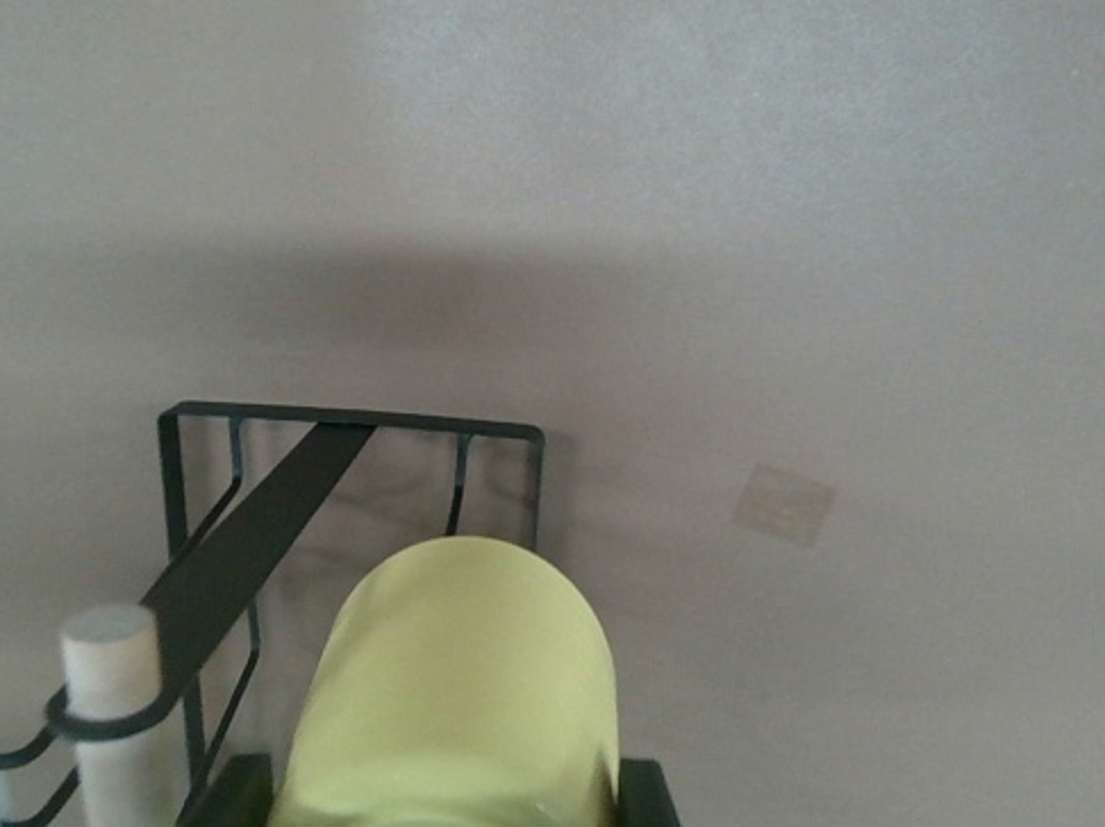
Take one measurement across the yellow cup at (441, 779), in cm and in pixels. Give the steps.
Real size ≈ 5.6 cm
Opposite edges: (285, 779), (617, 779)
Size in pixels = 617 - 285 = 332 px
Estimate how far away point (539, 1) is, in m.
0.26
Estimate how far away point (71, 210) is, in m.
0.28
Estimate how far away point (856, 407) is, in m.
0.29
